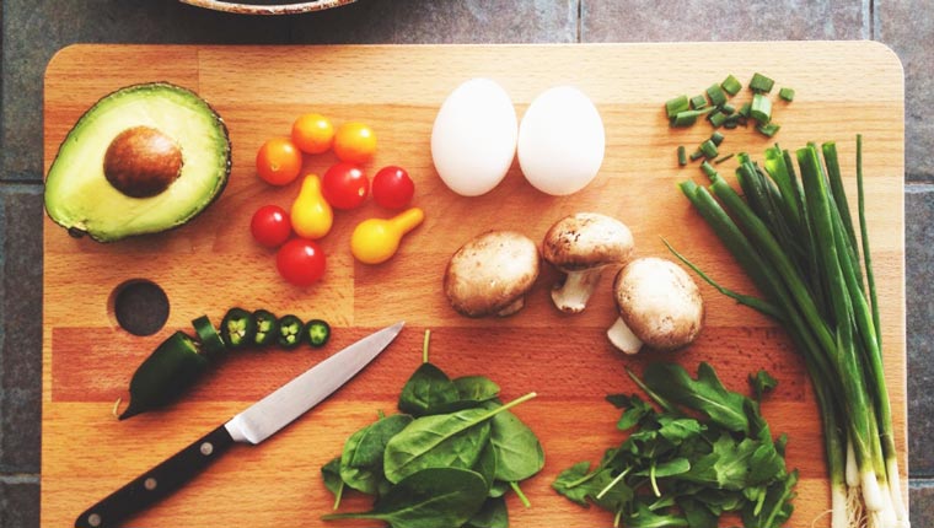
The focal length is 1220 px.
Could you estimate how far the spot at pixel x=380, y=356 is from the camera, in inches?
approx. 24.5 inches

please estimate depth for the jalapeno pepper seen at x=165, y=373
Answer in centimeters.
approx. 60.6 centimeters

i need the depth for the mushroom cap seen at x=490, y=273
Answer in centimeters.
approx. 58.6 centimeters

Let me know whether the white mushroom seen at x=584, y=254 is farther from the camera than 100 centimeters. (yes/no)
no

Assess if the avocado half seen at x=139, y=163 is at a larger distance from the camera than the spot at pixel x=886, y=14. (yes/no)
no

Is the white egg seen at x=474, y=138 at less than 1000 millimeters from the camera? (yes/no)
yes

